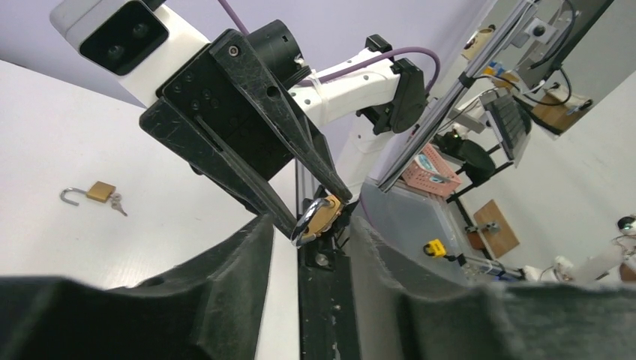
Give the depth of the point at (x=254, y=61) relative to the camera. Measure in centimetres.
19.5 cm, roughly.
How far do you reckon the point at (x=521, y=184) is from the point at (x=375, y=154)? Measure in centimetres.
250.6 cm or so.
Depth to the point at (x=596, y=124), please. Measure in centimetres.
Its depth is about 219.8 cm.
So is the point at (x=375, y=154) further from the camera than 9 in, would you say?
Yep.
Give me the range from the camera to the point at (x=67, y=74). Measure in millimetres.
About 774 mm from the camera.
